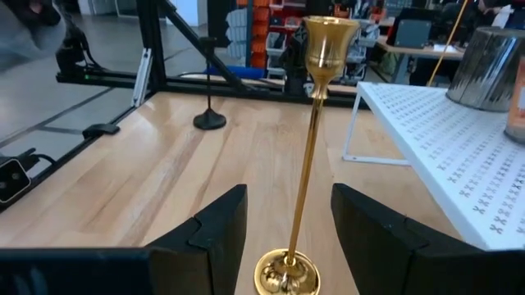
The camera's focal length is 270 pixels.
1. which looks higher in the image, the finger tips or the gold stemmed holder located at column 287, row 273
the finger tips
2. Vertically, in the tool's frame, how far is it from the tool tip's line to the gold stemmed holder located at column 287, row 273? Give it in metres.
down: 0.148 metres
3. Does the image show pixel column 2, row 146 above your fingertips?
yes
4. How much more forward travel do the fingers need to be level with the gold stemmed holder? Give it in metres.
about 0.102 metres
